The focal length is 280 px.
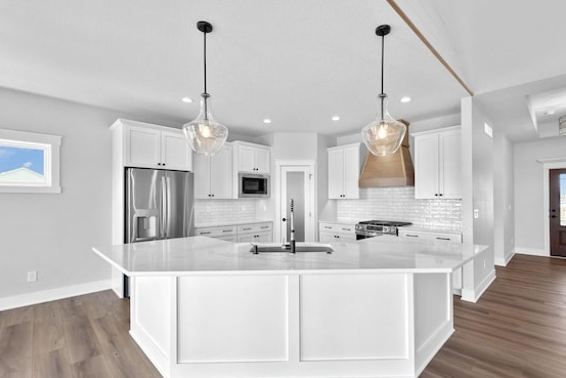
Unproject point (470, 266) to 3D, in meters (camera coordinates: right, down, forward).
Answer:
(2.42, 1.00, 3.53)

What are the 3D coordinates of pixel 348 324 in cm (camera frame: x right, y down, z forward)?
(49, 99, 206)

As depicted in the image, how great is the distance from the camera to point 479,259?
3.81 meters

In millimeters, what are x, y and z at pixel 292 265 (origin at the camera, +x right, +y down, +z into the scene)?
(71, 547, 2023)

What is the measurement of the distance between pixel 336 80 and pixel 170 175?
273cm

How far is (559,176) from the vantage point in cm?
590

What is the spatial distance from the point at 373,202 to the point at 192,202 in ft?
11.1

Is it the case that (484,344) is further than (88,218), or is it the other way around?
(88,218)

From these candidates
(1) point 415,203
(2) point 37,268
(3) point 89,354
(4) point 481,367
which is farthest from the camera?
(1) point 415,203

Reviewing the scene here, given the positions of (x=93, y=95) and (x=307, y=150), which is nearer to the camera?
(x=93, y=95)

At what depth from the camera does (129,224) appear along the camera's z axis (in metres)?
3.95

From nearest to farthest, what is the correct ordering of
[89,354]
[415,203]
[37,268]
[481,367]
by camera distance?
[481,367]
[89,354]
[37,268]
[415,203]

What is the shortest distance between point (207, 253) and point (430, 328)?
1.98 metres

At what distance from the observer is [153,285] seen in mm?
2427

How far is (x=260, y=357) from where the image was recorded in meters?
2.09

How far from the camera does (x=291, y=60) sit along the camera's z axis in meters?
2.80

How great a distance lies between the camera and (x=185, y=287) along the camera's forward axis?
210 centimetres

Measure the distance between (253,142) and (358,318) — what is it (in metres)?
4.69

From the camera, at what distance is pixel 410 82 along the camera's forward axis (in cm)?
324

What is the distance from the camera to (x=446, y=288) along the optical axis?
8.38ft

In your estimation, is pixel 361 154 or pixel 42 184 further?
pixel 361 154

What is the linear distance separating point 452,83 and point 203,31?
2798mm

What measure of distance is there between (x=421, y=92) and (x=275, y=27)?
2239 millimetres
